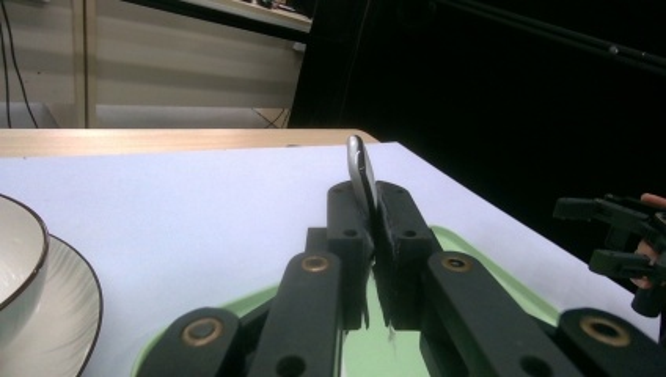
Please give distance of the surface at (280, 223) from the surface at (619, 230). Best guess: 36.1 cm.
Estimate the true distance between the surface at (564, 230) and the surface at (153, 137). I'd say 115.9 cm.
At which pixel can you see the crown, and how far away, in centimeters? I can't find the crown in this picture.
